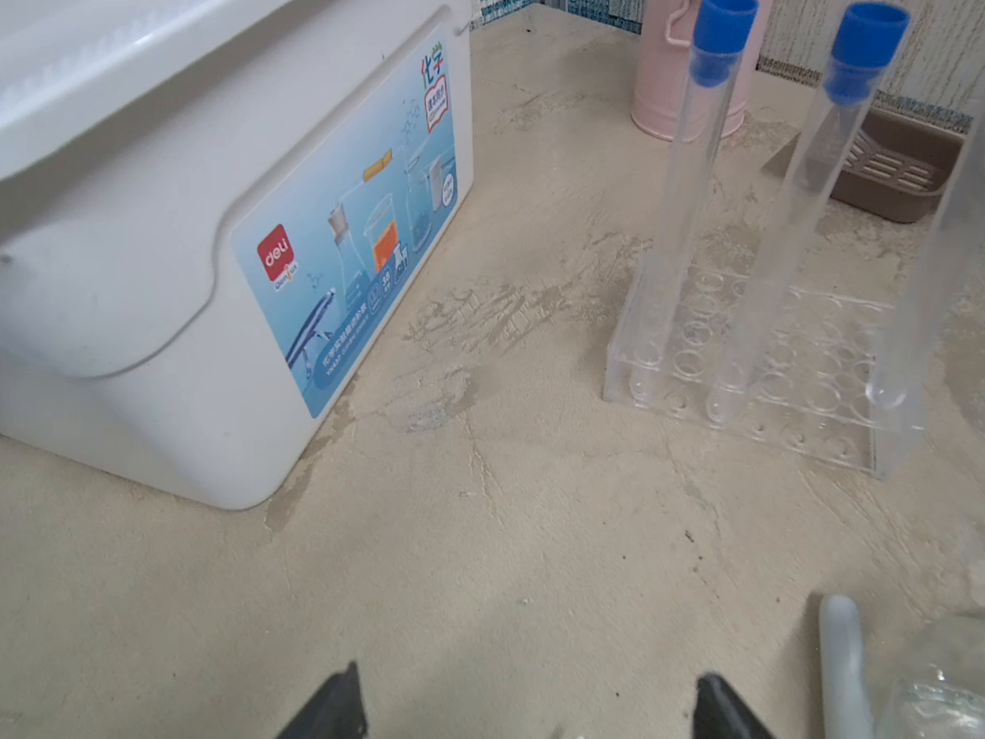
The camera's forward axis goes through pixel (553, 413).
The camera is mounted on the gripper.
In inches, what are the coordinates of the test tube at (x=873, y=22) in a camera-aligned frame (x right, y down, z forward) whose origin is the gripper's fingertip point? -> (3.5, -5.5, 1.6)
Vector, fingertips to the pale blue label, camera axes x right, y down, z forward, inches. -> (-3.3, -4.6, 5.4)
